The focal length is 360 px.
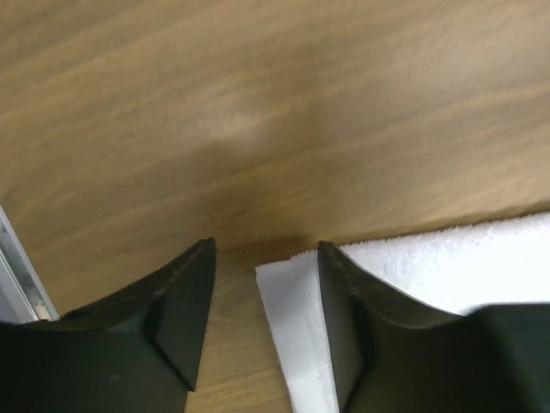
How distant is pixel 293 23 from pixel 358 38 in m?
0.03

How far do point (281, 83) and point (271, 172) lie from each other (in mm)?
37

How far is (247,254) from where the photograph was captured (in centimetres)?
16.4

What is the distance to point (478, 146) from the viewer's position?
150 millimetres

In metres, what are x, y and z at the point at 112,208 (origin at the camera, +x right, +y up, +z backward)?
(-0.073, -0.001, -0.159)

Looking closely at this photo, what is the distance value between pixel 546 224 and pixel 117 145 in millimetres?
195

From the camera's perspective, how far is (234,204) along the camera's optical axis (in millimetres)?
158

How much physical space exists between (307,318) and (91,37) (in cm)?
15.4

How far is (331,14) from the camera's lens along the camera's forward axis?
0.452ft

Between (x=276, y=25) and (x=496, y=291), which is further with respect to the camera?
(x=496, y=291)

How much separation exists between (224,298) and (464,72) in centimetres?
14.4

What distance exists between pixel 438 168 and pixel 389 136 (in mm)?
26

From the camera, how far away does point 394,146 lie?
151 millimetres

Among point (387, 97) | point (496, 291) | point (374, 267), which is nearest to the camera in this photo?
point (374, 267)

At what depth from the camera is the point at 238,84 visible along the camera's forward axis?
0.476 ft

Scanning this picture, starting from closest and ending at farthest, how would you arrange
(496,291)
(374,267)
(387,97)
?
(374,267) < (387,97) < (496,291)

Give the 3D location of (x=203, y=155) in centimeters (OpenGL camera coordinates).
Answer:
(-3.1, 2.2, -15.3)

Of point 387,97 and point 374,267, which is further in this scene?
point 387,97

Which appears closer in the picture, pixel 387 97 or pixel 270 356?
pixel 387 97

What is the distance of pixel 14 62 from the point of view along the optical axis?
144 millimetres

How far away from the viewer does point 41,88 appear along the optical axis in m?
0.15

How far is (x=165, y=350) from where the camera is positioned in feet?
0.30

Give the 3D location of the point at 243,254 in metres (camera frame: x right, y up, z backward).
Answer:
(-0.014, -0.022, -0.164)
